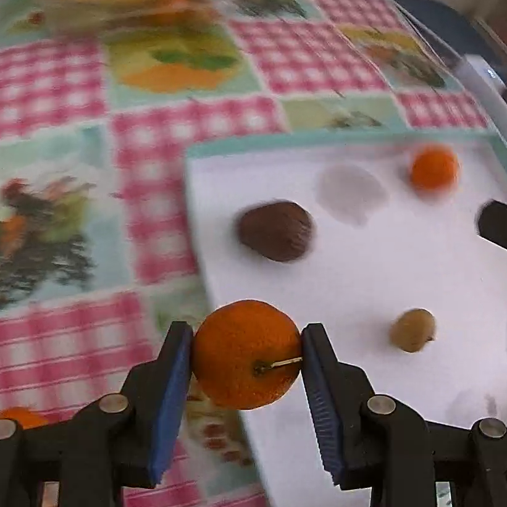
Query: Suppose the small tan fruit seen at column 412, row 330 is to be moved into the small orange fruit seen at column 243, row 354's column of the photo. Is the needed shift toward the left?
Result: Yes.
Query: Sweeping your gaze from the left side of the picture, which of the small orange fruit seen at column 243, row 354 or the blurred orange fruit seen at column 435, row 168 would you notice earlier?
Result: The small orange fruit.
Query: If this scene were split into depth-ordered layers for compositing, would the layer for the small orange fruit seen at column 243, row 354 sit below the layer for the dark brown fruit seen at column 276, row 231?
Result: No.
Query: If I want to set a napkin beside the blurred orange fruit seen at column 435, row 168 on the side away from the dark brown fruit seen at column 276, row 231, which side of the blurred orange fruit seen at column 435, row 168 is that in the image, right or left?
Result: Right.
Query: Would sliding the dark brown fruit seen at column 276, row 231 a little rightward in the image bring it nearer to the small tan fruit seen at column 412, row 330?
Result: Yes.
